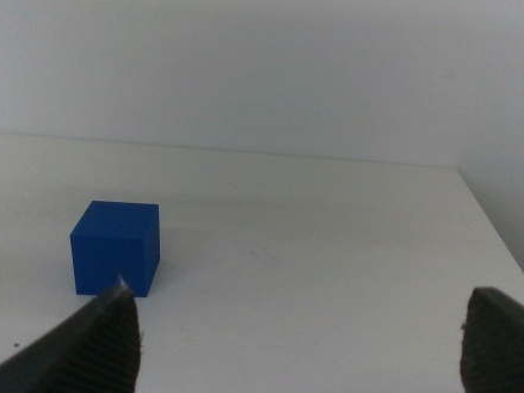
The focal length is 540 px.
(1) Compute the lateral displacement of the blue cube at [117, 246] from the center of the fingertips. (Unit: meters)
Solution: Roughly 0.114 m to the left for the blue cube at [117, 246].
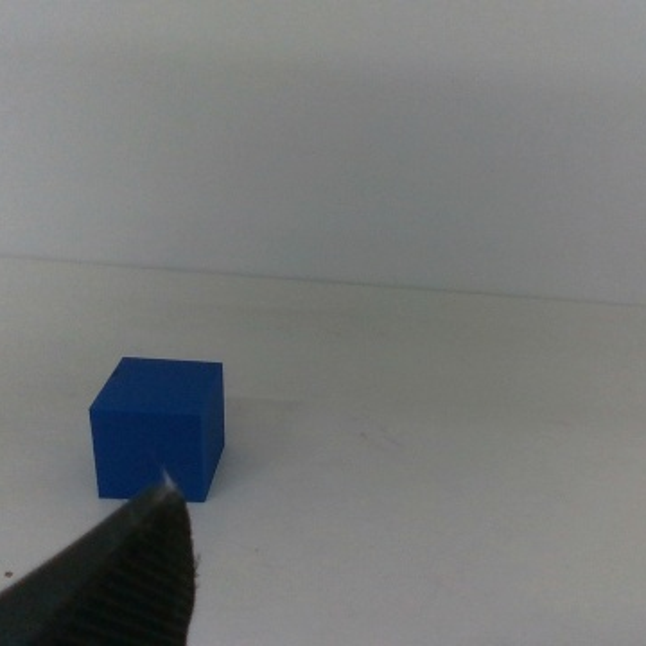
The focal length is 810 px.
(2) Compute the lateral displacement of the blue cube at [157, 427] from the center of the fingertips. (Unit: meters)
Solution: Roughly 0.116 m to the left for the blue cube at [157, 427].
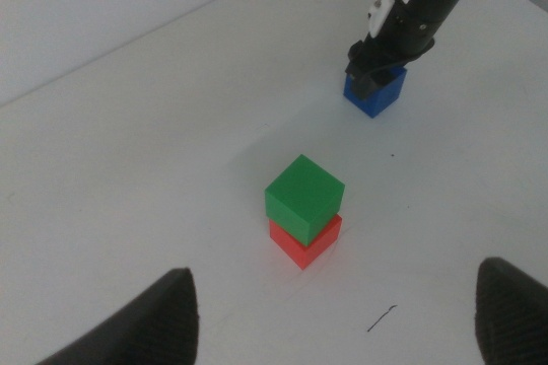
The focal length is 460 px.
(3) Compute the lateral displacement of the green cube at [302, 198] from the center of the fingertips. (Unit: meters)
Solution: Roughly 0.022 m to the left for the green cube at [302, 198].
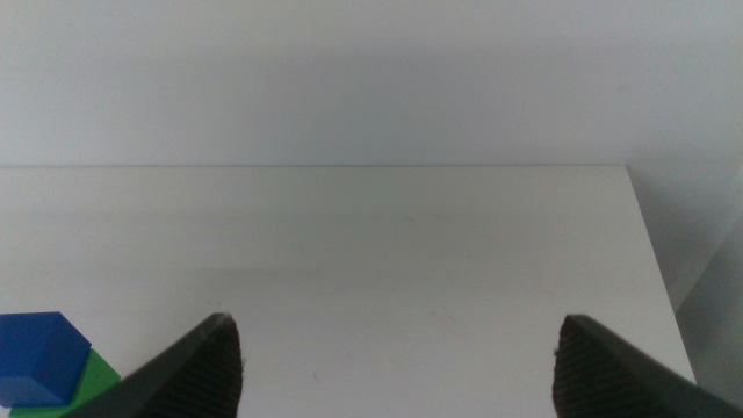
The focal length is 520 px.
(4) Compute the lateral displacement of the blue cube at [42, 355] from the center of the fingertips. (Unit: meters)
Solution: Roughly 0.233 m to the left for the blue cube at [42, 355].
